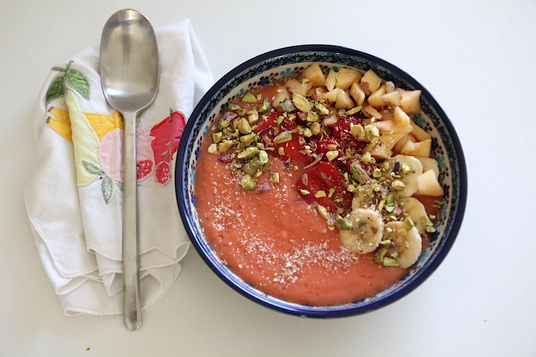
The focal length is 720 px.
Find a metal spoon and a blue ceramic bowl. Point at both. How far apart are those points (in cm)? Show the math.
Metal spoon: pixel (129, 100), depth ≈ 45.2 cm
Blue ceramic bowl: pixel (292, 67), depth ≈ 44.1 cm
Difference across the image ≈ 10.4 cm
Depth difference = 45.2 − 44.1 = 1.1 cm
Straight-line distance = √(difference across the image² + depth difference²) = √(10.4² + 1.1²) = 10.5 cm
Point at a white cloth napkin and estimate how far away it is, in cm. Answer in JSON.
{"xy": [97, 176], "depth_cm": 43.6}
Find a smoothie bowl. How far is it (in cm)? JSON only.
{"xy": [320, 181], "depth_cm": 42.4}
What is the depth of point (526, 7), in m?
0.490
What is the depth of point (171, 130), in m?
0.442
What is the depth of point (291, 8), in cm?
49.3
